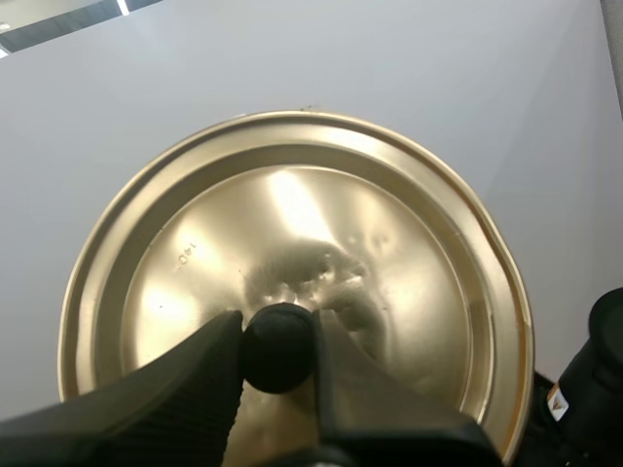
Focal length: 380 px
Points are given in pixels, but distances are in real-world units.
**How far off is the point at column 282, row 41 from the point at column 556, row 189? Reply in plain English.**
I'd say 47.8 cm.

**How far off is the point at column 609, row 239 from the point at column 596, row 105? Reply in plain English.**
I'd say 23.3 cm.

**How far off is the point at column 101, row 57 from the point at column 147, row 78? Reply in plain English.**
I'd say 5.1 cm.

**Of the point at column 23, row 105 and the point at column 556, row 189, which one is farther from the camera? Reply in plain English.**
The point at column 556, row 189, I'd say.

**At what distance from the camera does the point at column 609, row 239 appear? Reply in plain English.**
65.9 cm from the camera.

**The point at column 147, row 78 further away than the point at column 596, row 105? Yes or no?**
No.

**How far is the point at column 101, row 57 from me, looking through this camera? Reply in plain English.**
Maybe 42.0 cm.

